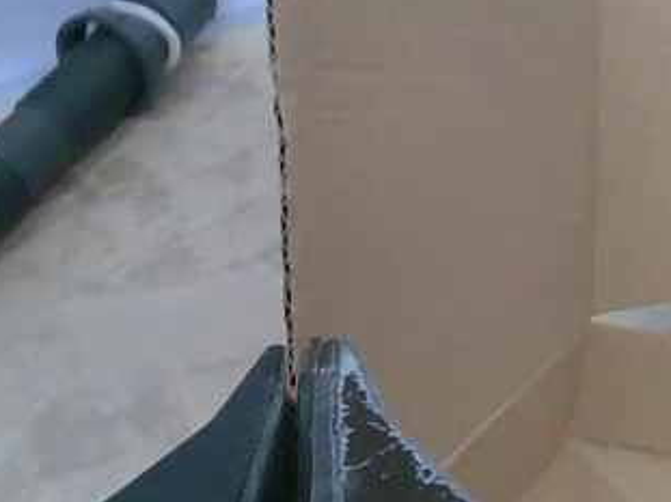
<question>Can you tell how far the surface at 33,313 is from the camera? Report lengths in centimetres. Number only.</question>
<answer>49.4</answer>
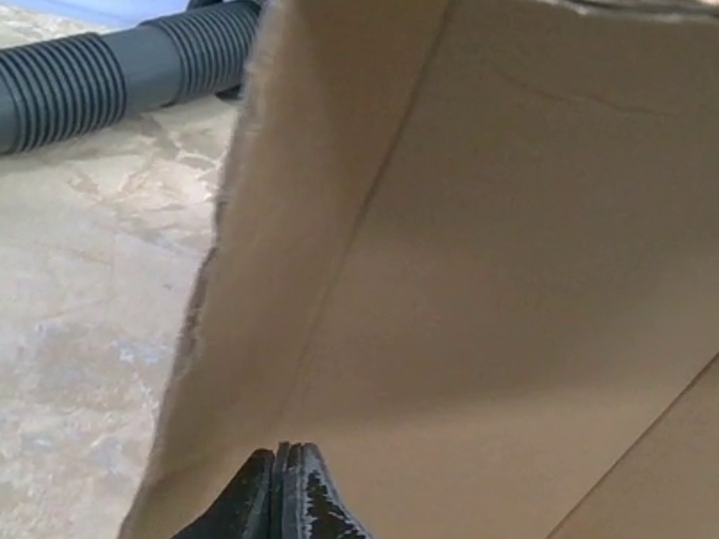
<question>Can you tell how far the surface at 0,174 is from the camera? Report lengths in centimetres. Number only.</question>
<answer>35.6</answer>
